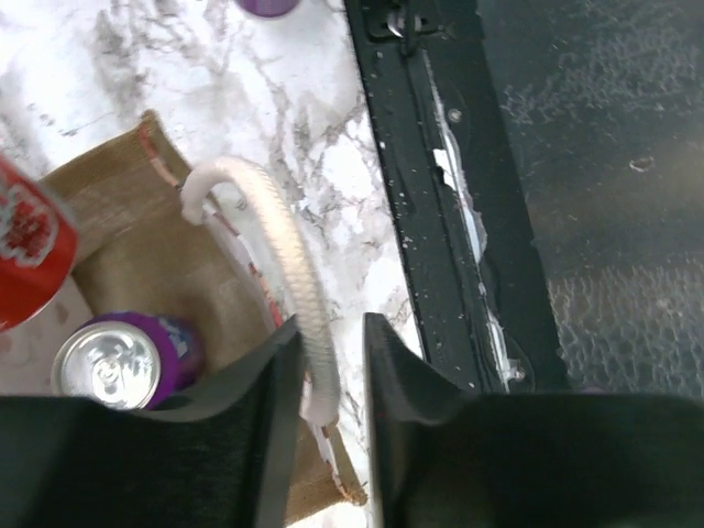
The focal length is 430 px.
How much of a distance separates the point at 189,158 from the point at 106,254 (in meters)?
0.10

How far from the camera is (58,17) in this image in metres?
0.35

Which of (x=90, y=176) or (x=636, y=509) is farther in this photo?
(x=90, y=176)

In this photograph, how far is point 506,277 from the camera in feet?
1.28

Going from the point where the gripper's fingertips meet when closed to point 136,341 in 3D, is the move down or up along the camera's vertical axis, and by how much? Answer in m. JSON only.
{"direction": "down", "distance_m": 0.020}

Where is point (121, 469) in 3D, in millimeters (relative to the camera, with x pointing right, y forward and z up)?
(-21, 38, -18)

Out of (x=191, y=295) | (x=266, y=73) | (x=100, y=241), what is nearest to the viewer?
(x=100, y=241)

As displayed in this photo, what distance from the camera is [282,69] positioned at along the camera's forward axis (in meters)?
0.38

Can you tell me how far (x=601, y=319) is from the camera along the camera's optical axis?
0.40 m

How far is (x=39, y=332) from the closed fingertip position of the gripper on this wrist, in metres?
0.21

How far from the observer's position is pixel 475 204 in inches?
15.41

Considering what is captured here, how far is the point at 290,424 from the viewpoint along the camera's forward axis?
0.369ft

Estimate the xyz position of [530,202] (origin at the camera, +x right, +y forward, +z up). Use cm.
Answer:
(16.3, 40.0, 6.2)

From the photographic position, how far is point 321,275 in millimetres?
366

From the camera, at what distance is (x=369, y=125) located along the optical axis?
38.6 cm

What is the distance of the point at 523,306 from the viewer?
1.274ft

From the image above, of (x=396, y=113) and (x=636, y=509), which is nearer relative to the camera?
(x=636, y=509)

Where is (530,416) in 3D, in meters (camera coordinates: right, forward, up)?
(0.013, 0.033, -0.011)

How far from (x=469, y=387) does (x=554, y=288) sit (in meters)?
0.12

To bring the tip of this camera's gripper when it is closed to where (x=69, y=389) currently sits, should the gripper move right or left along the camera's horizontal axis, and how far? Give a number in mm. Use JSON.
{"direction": "left", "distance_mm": 144}

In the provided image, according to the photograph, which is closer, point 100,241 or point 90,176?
point 90,176

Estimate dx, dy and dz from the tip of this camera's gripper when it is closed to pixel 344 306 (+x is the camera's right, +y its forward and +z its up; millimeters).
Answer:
(-2, 217, -12)

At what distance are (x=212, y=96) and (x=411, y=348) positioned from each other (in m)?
0.28

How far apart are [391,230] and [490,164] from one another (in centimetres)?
11.4

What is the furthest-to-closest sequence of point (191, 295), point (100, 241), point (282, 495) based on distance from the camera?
point (191, 295) → point (100, 241) → point (282, 495)

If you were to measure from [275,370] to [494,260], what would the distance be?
0.33 meters

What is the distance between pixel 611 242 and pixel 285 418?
0.41 m
